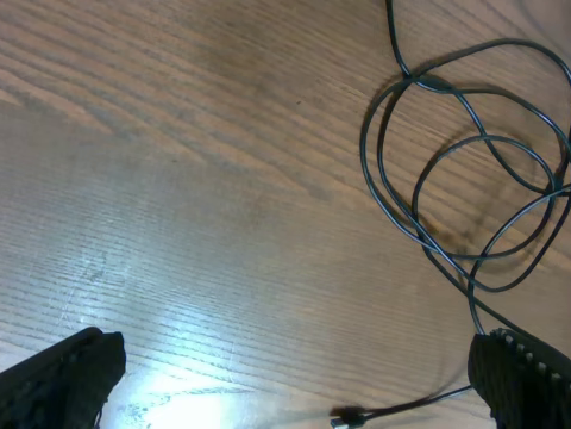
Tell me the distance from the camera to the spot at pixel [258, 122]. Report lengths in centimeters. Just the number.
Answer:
31.5
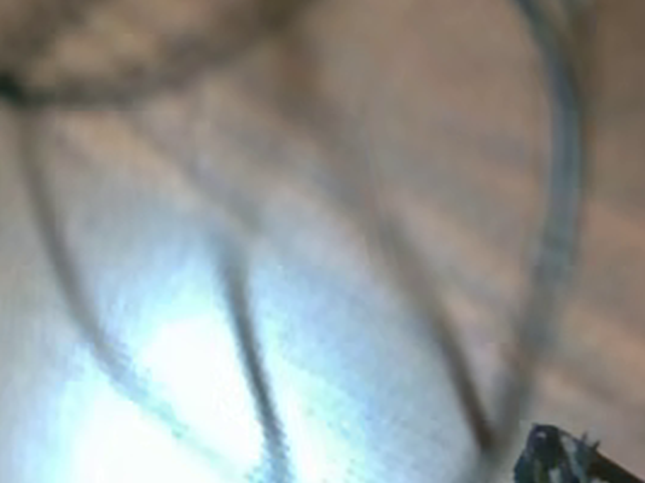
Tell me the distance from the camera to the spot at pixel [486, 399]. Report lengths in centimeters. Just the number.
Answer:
22.3
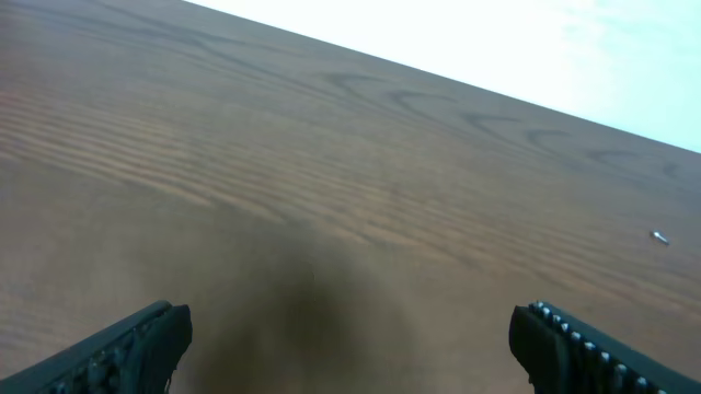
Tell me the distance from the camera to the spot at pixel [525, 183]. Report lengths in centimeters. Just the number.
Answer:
43.2
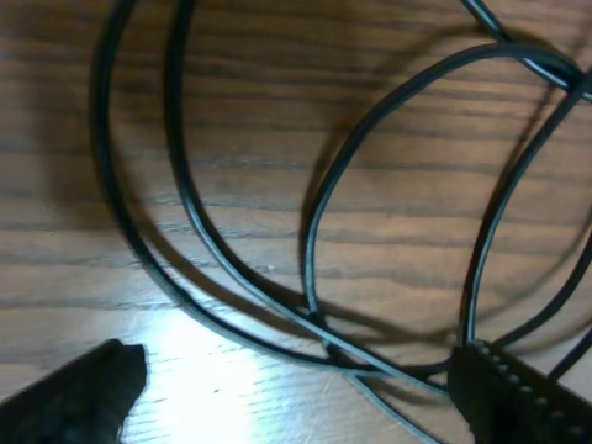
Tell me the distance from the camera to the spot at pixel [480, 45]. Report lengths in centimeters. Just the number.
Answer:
13.8
